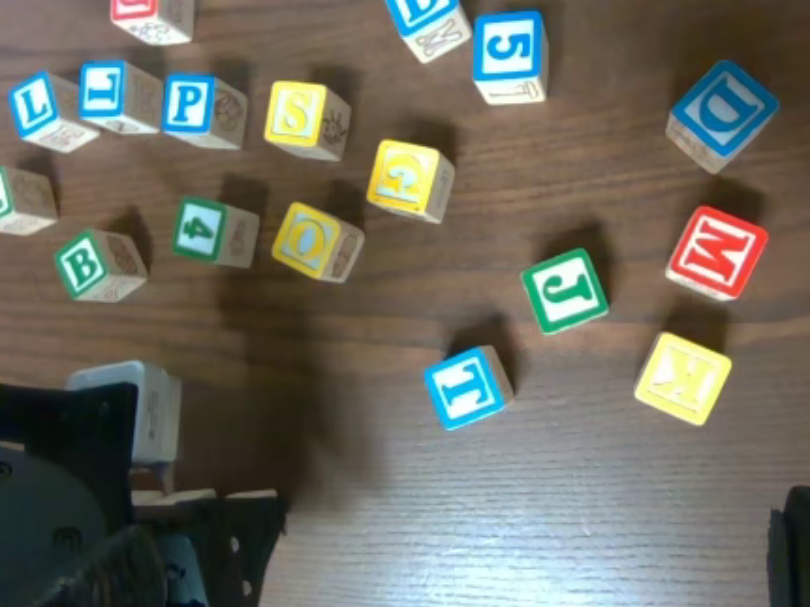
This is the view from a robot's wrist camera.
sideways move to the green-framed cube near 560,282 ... Right: 47 mm.
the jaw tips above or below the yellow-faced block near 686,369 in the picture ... Below.
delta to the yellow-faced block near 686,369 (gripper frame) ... Right: 97 mm, down: 45 mm, forward: 151 mm.
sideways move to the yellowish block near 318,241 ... Left: 65 mm.
